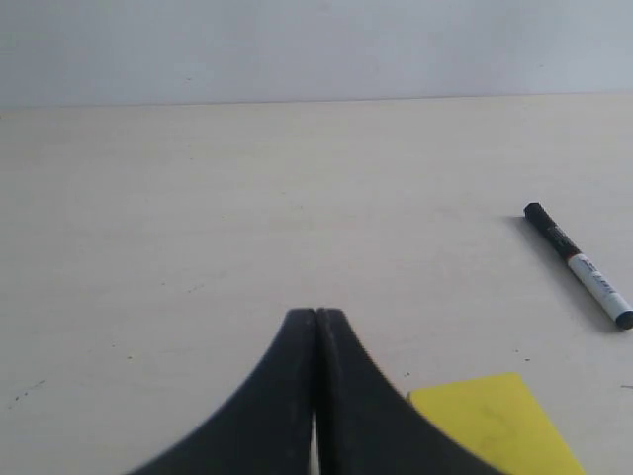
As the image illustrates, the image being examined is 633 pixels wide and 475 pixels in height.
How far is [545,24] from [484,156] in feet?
0.834

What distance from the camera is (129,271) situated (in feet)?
1.232

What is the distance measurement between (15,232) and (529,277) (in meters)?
0.419

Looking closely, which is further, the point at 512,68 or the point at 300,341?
the point at 512,68

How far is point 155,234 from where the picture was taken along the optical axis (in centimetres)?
41.4

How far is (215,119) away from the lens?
609mm

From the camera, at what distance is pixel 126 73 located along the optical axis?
24.19 inches

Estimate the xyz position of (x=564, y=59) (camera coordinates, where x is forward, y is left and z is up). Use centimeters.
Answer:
(69.4, -35.2, 22.0)

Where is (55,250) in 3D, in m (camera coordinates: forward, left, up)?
(0.393, 0.207, -0.028)

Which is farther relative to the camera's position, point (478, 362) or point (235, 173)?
point (235, 173)

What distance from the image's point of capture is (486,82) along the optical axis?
0.698 meters

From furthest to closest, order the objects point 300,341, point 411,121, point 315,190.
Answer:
point 411,121
point 315,190
point 300,341

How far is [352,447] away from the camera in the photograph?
0.064m

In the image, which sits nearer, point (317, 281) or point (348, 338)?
point (348, 338)

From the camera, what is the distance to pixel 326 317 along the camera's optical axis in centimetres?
11.0

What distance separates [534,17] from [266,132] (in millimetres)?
390

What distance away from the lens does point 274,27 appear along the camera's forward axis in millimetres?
607

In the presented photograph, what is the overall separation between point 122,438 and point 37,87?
501 millimetres

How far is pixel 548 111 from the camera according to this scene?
0.651m

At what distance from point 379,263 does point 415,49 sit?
1.243 ft

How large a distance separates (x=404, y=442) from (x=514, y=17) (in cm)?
69.6

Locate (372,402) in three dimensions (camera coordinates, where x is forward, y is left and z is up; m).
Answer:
(0.077, -0.009, -0.029)

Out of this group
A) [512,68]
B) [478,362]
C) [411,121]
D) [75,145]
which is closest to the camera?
[478,362]
